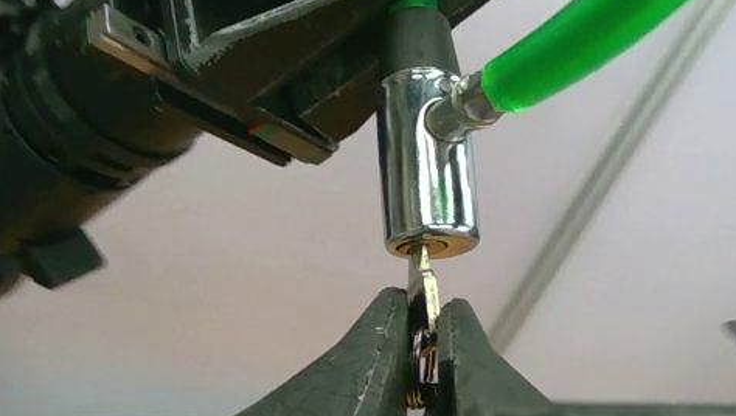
Of the two, the surface at x=117, y=294 and the surface at x=516, y=149, which one is farther back? Reply in plain English.
Answer:
That's the surface at x=516, y=149.
Do you think the surface at x=562, y=157 or the surface at x=215, y=173 is closer to the camera? Reply in plain English.
Answer:
I'd say the surface at x=215, y=173.
Tell me how far into the scene the surface at x=702, y=97 sits, measured from the camera. Reply in plain English.
Answer:
I'd estimate 82.0 centimetres.
Determine whether the surface at x=559, y=196 is positioned at a distance of less than 50 centimetres from the camera. True or false?
Answer:
False.
Find the depth of the surface at x=432, y=53. Reply in plain English.
Answer:
Close to 15.2 centimetres.
